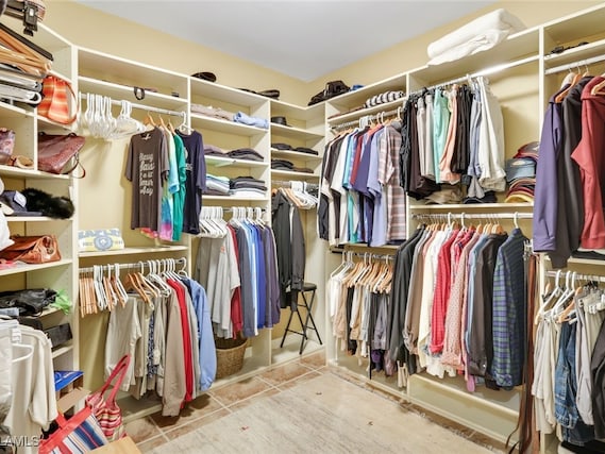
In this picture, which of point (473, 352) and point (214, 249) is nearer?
point (473, 352)

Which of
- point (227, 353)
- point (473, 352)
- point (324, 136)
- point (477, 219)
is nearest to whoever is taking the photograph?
point (473, 352)

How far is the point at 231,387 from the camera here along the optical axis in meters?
2.91

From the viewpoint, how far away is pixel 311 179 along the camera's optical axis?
3.85 metres

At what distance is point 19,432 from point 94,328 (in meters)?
1.28

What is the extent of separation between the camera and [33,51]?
1766 millimetres

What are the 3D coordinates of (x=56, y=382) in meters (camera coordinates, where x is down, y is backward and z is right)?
(0.88, -2.01, -1.39)

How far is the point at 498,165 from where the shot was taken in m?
2.10

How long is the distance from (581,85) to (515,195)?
0.67 metres

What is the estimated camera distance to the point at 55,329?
206 centimetres

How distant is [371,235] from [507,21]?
5.35ft

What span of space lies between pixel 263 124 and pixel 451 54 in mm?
1631

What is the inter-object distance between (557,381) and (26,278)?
3.15 m

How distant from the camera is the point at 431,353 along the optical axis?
2309mm

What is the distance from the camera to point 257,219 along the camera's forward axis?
3173mm

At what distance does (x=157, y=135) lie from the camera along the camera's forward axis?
2.48 metres

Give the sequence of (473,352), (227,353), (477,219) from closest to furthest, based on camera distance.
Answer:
(473,352) → (477,219) → (227,353)

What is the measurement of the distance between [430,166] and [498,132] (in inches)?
17.6

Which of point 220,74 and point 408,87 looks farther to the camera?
point 220,74

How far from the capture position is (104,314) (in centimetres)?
266

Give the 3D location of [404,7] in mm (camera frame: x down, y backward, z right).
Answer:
(-1671, -2666, 779)

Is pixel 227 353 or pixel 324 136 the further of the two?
pixel 324 136

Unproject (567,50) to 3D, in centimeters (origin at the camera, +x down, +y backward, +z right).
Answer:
(-97, -191, 146)
